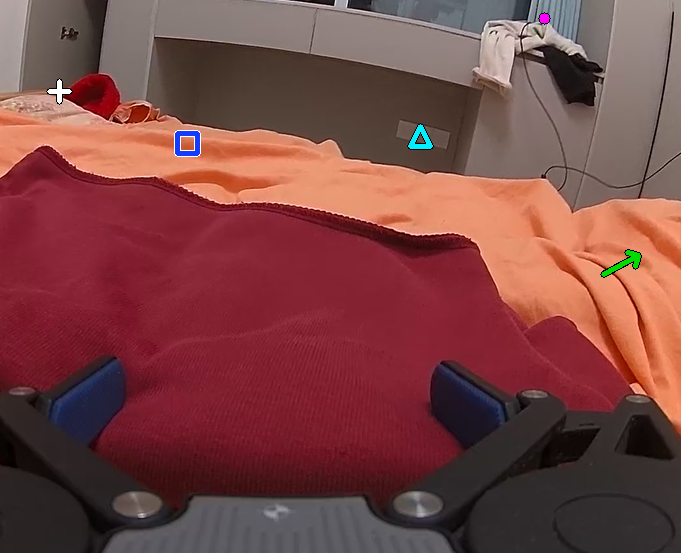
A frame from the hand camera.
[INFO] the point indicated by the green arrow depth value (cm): 41
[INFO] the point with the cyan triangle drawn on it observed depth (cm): 219
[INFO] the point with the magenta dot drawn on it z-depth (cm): 182
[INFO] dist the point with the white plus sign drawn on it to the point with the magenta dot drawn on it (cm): 200
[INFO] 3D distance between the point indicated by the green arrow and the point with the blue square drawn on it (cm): 55
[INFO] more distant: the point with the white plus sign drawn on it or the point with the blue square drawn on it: point with the white plus sign drawn on it
